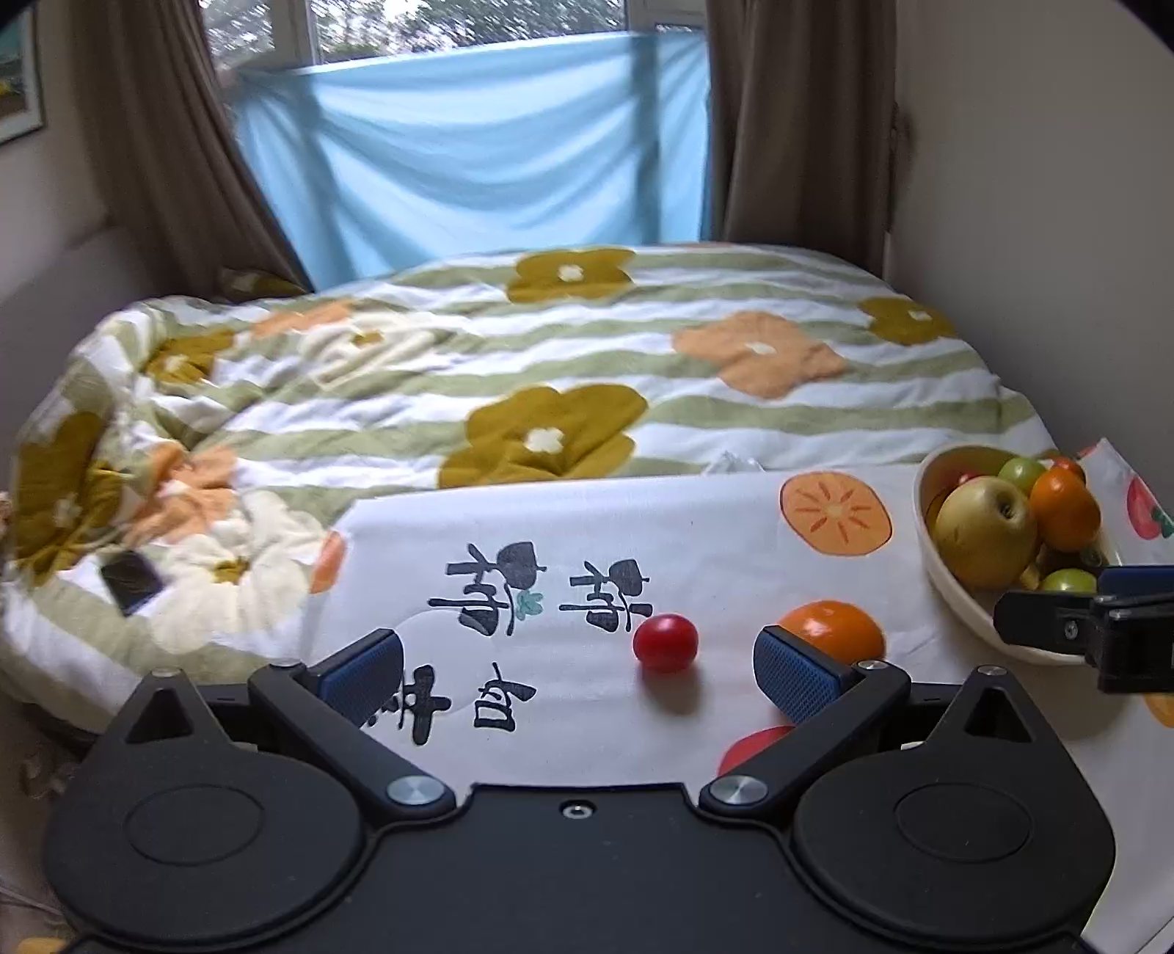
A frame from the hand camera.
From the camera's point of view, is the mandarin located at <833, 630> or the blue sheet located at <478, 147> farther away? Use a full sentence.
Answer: Of the blue sheet located at <478, 147> and the mandarin located at <833, 630>, the one sitting further away is the blue sheet.
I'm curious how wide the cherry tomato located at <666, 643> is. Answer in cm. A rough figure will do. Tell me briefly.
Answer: The cherry tomato located at <666, 643> is roughly 3 centimetres across.
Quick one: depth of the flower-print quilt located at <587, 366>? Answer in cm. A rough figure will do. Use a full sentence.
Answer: Relative to the camera, the flower-print quilt located at <587, 366> sits at a depth of 83 centimetres.
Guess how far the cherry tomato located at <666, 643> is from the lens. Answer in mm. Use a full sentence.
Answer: The range from the camera to the cherry tomato located at <666, 643> is 266 millimetres.
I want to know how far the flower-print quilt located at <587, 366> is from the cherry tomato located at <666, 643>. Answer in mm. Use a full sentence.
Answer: As the crow flies, the flower-print quilt located at <587, 366> to the cherry tomato located at <666, 643> is 632 millimetres.
